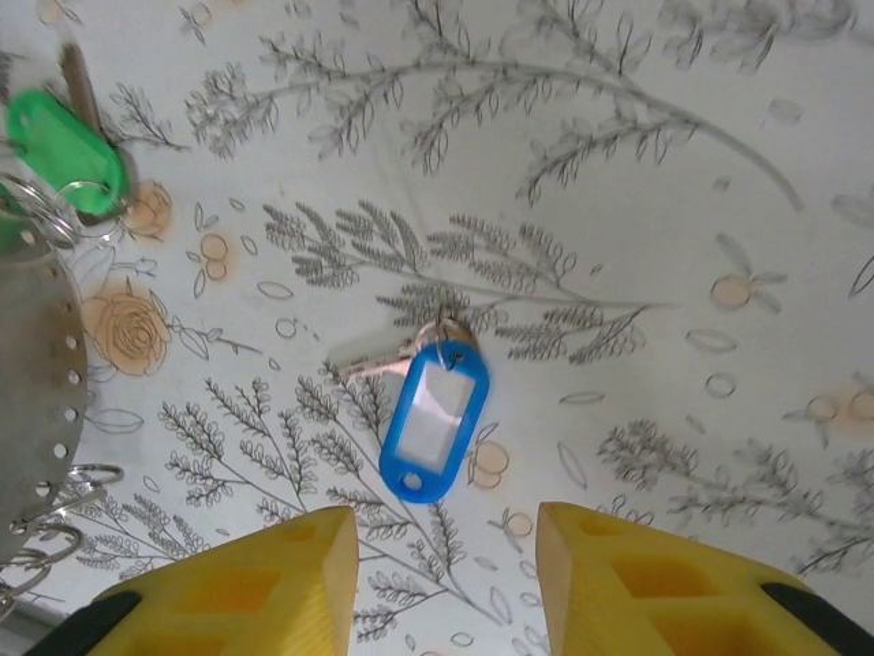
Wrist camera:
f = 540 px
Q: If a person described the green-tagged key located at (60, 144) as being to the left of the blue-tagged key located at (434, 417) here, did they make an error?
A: no
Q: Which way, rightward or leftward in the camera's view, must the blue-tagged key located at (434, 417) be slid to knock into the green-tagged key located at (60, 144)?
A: leftward
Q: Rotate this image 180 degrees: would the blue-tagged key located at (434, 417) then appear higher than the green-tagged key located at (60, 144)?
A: yes
